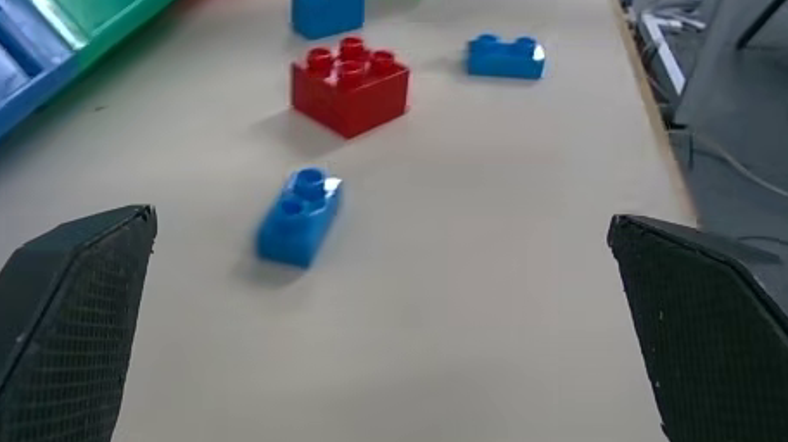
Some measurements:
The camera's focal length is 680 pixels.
A cursor meant for the small blue brick at [493, 57] was placed on the small blue block at [292, 232] by mistake. Which direction, as seen in this photo, corrects it: left or right?
Options: left | right
right
If you swept your eyes up from the bottom edge of the picture, which of the small blue brick at [493, 57] or the small blue block at [292, 232] would you come to first?
Options: the small blue brick | the small blue block
the small blue block
If someone named the wrong side of the small blue brick at [493, 57] for the small blue block at [292, 232] from the camera's view, which side would a correction say: left or right?
Options: left | right
left
